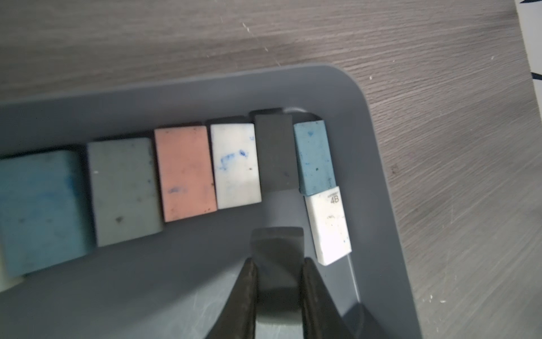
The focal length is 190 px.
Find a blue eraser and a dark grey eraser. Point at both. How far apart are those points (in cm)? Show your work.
Blue eraser: pixel (315, 166), depth ≈ 12.5 cm
Dark grey eraser: pixel (273, 126), depth ≈ 11.7 cm
Difference across the image ≈ 3.6 cm
Depth difference = 12.5 - 11.7 = 0.8 cm
Distance = √(difference across the image² + depth difference²) = √(3.6² + 0.8²) = 3.7 cm
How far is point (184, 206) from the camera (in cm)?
9.6
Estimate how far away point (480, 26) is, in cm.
24.1
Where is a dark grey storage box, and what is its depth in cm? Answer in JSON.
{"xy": [151, 286], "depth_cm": 9.7}
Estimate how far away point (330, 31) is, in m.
0.152
